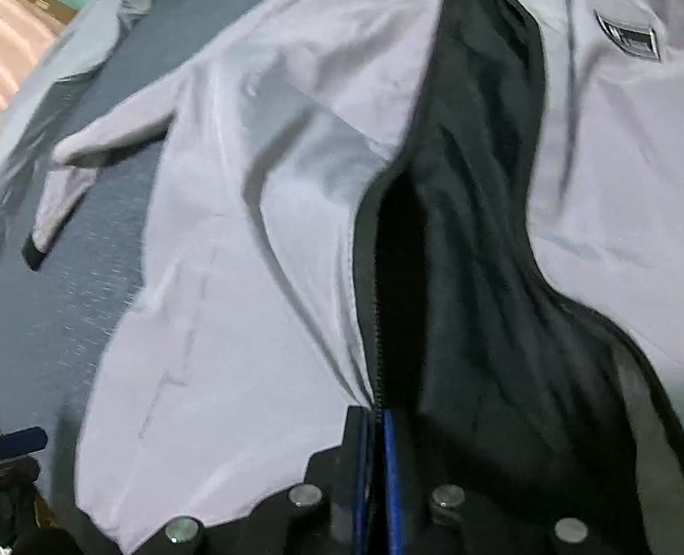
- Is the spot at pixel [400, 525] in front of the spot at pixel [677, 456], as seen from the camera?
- Yes.
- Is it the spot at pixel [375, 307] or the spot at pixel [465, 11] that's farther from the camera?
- The spot at pixel [465, 11].
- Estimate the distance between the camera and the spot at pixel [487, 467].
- 125mm.
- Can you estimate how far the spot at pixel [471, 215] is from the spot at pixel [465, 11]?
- 169mm.
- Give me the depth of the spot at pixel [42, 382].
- 358mm.
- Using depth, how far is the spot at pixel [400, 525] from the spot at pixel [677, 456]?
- 114mm.
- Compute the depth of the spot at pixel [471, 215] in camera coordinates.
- 169mm.
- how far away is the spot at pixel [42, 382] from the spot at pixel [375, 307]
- 435mm.
